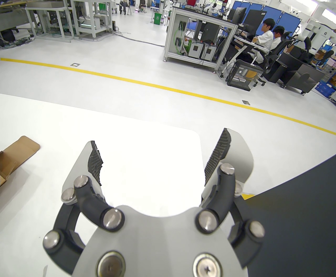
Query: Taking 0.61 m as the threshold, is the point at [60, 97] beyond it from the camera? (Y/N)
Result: Y.
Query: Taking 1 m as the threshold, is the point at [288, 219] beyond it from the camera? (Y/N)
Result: N.
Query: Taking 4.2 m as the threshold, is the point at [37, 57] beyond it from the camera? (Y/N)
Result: N.
